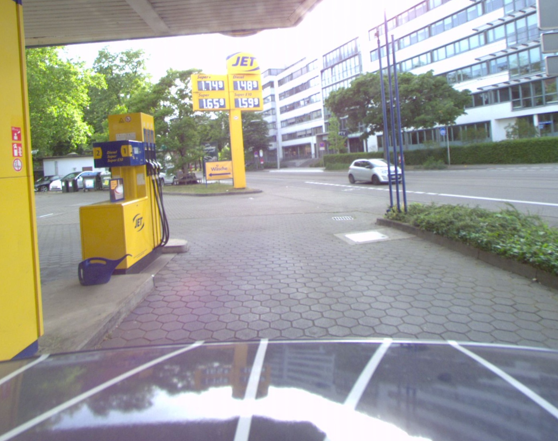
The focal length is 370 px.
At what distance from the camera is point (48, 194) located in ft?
87.8

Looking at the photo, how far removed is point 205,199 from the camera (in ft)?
60.6

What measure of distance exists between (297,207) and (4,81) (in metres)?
11.9

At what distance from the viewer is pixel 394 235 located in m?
7.86

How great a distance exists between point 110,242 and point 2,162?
2316 mm

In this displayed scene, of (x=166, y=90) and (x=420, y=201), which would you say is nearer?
(x=420, y=201)

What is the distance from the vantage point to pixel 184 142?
78.2 feet

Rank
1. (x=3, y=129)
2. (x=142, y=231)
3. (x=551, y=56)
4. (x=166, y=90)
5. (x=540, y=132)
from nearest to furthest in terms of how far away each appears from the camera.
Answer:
(x=3, y=129) < (x=142, y=231) < (x=551, y=56) < (x=166, y=90) < (x=540, y=132)

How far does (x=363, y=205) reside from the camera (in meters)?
13.6

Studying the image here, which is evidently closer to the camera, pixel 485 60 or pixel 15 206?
pixel 15 206

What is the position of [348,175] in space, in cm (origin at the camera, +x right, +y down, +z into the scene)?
(418, -276, 2218)

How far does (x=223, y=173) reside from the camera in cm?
2323

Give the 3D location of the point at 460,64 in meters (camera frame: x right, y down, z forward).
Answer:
(19.96, -17.08, 38.59)

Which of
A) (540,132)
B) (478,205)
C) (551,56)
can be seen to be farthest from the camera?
(540,132)

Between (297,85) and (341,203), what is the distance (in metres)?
63.1

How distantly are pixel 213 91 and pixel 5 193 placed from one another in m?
18.3

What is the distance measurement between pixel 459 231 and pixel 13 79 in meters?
6.22

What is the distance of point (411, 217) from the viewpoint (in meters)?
8.21

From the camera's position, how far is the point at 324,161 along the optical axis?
171ft

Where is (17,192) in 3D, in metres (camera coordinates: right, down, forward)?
(-1.91, -0.20, 2.60)

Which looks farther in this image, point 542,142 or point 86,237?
point 542,142

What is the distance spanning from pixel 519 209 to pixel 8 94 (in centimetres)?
1241

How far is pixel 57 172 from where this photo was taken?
34685 mm
